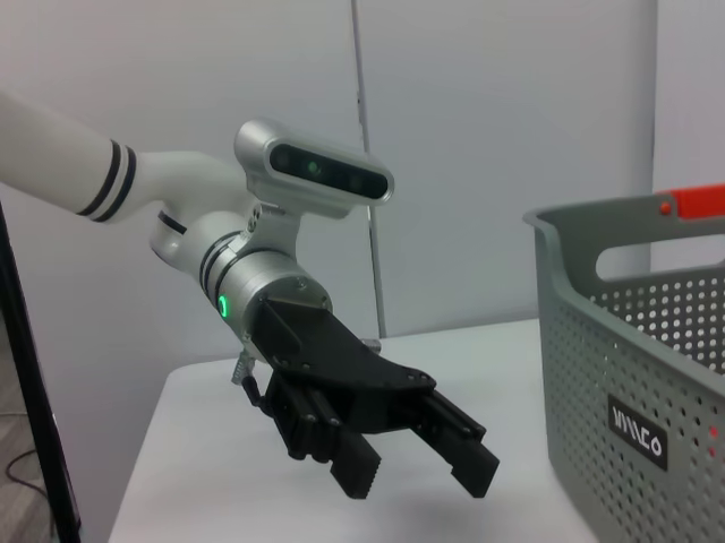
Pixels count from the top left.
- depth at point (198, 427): 63.5 cm
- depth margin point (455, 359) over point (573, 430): 26.9 cm
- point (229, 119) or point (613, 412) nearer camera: Point (613, 412)
